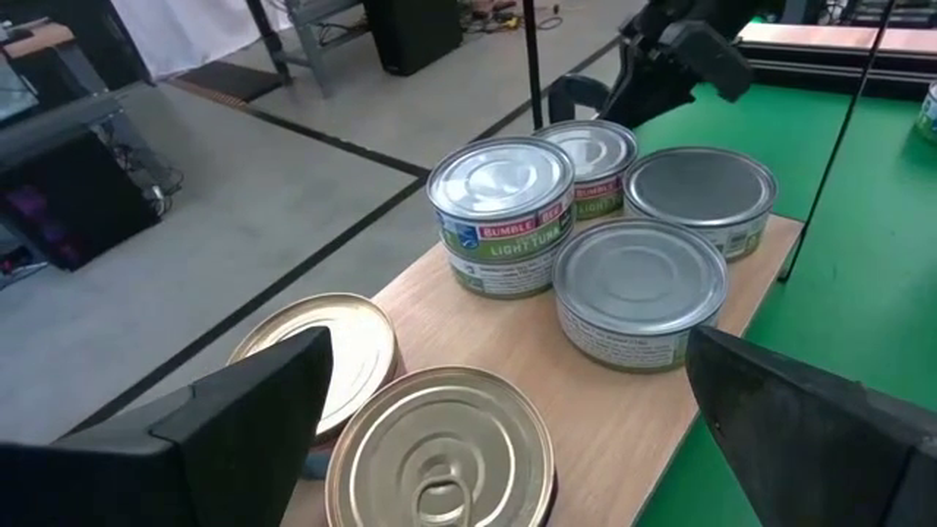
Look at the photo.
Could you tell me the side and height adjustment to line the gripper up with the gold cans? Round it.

left 2 cm, down 7 cm

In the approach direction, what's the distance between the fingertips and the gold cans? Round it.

approximately 5 cm

